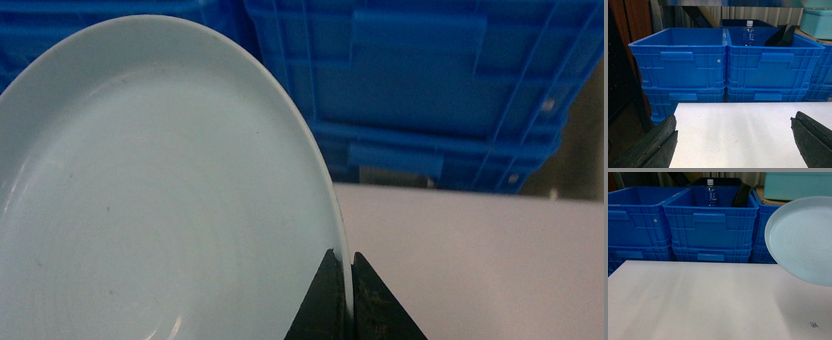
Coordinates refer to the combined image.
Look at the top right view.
Operator: Please identify which of the spot at pixel 729,14 and the white table at 748,133 is nearest the camera.
Robot: Going with the white table at 748,133.
Operator: Please identify which of the spot at pixel 701,75 and the spot at pixel 621,58 is nearest the camera.
Robot: Going with the spot at pixel 701,75.
Operator: Please identify which of the spot at pixel 639,158 and the spot at pixel 609,39 is nearest the camera.
Robot: Going with the spot at pixel 639,158.
Operator: Please identify which of the spot at pixel 769,102 and the spot at pixel 779,119 is nearest the camera.
Robot: Going with the spot at pixel 779,119.
Operator: Find the distance between the spot at pixel 621,58 and the white table at 748,133. Answer in cm.
Robot: Somewhere around 85.4 centimeters.
Operator: how far away is the spot at pixel 639,158 from the spot at pixel 609,39
Answer in cm.
Robot: approx 93.7 centimeters
